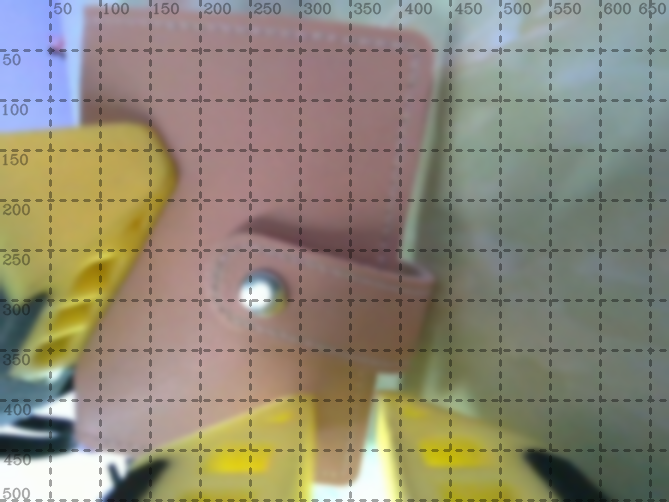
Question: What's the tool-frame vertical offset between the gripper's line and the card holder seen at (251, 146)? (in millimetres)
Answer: Target offset 57 mm up.

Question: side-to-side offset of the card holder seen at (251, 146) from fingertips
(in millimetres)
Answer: 19 mm to the left, more or less.

